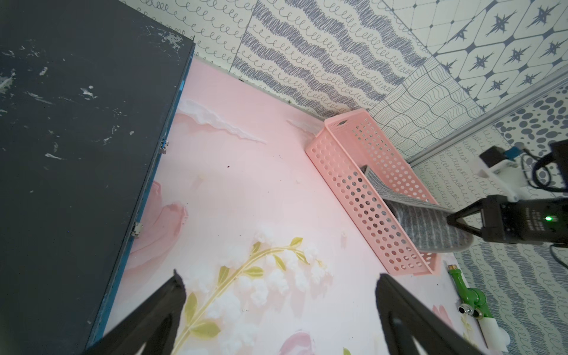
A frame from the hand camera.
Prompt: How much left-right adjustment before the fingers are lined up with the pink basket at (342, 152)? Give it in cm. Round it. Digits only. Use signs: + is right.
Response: +12

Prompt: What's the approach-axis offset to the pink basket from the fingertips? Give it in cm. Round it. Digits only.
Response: 31

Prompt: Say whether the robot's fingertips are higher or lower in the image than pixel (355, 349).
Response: higher

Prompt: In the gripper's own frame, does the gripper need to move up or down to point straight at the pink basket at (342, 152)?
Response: down

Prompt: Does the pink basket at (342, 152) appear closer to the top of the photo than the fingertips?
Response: yes

